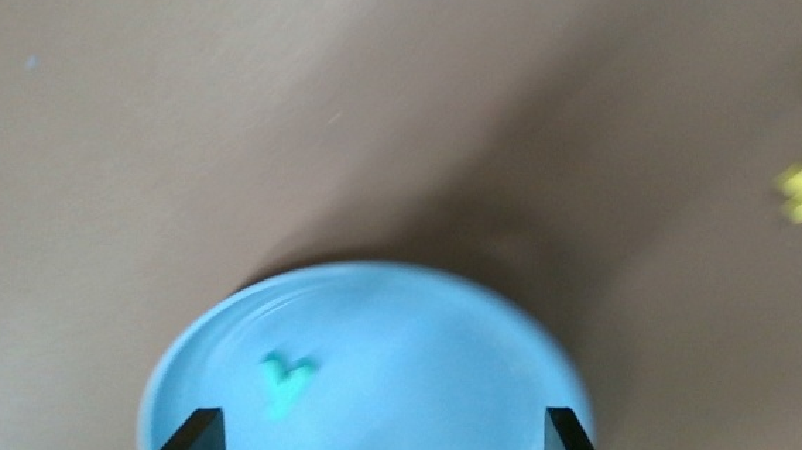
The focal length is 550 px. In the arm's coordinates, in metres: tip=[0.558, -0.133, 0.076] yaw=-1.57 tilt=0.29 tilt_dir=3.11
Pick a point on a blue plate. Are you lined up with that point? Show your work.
Blue plate: at (383, 391)
Going straight down, the gripper lands at: (397, 297)
Gap right in the image ≈ -0.008 m
Gap up in the image ≈ -0.052 m
Image right, in the arm's axes = (cos(yaw), sin(yaw)) = (cos(-1.57), sin(-1.57)) = (0.001, -1.000)
Image up, in the arm's axes = (-sin(yaw), cos(yaw)) = (1.000, 0.001)
Move = gap right · image right + gap up · image up = -0.008 · (0.001, -1.000) + (-0.052) · (1.000, 0.001) = (-0.052, 0.008) m
Goal = tip + move = (0.558, -0.133) + (-0.052, 0.008) = (0.506, -0.125) m
Length of the move = √((-0.052)² + 0.008²) = 0.053 m
Lined up (within 0.02 m)? 0.053 ≥ 0.02, so no
